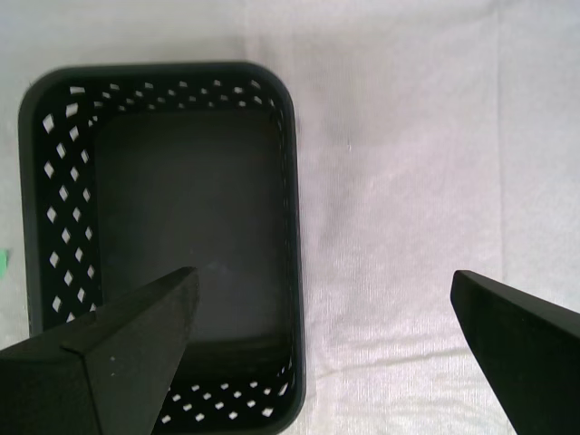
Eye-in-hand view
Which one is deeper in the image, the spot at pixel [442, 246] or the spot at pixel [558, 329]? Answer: spot at pixel [442, 246]
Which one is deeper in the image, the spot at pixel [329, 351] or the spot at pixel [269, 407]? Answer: spot at pixel [329, 351]
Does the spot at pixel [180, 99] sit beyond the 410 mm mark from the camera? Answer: no
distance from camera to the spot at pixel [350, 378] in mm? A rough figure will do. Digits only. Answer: 238
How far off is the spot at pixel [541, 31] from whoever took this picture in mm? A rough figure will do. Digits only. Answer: 236
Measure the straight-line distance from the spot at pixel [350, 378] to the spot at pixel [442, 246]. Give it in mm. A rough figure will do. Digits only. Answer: 109
